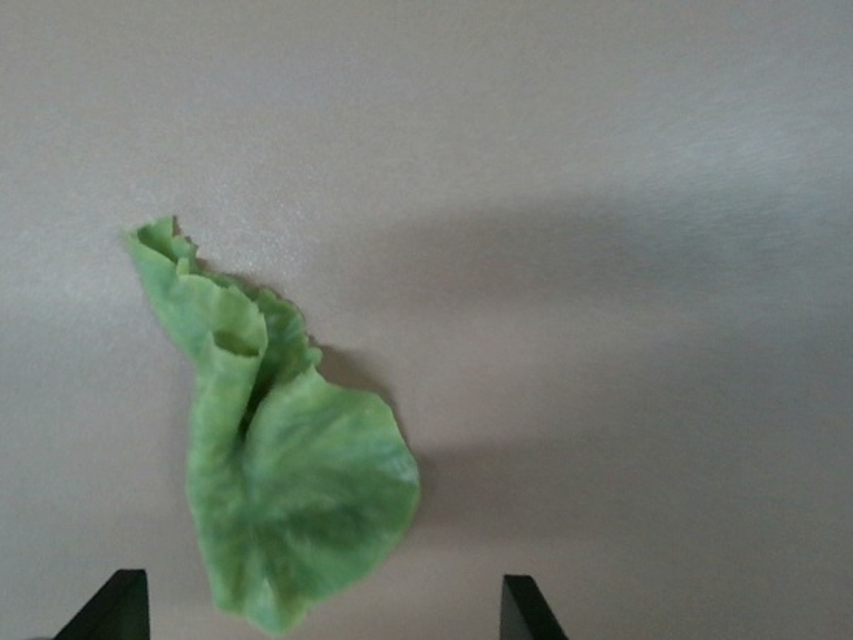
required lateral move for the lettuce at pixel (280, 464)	Left.
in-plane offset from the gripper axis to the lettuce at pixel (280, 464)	Left 0.7in; up 1.2in.
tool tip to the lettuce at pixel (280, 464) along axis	1.6in.
